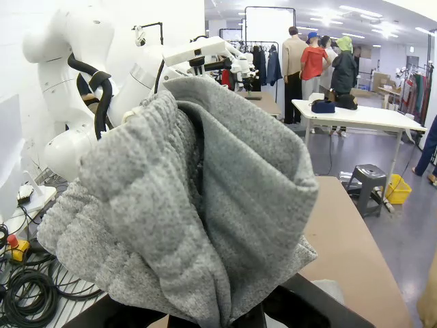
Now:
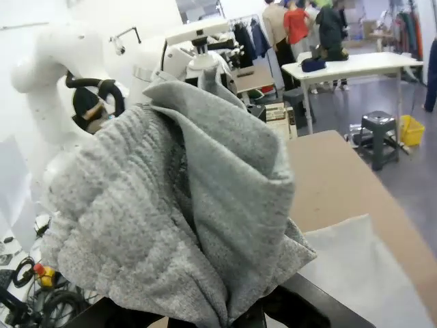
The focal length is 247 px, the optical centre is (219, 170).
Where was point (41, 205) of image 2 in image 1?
[28, 175]
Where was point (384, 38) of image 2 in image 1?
[391, 95]
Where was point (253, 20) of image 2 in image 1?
[273, 46]
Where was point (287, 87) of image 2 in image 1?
[286, 120]
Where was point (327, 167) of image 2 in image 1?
[325, 211]
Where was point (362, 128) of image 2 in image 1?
[353, 177]
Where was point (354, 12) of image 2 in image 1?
[369, 62]
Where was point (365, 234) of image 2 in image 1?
[353, 281]
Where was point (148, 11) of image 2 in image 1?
[175, 11]
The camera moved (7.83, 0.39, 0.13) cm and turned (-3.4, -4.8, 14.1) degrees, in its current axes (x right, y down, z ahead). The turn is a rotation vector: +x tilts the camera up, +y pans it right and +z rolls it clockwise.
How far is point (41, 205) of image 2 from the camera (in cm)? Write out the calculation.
Same point in image 1: (28, 175)
Lens distortion: too large to triangulate
Depth by eye: about 89.3 cm
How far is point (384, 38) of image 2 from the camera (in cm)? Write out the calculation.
Same point in image 1: (391, 95)
Lens distortion: too large to triangulate
Depth by eye: about 363.7 cm
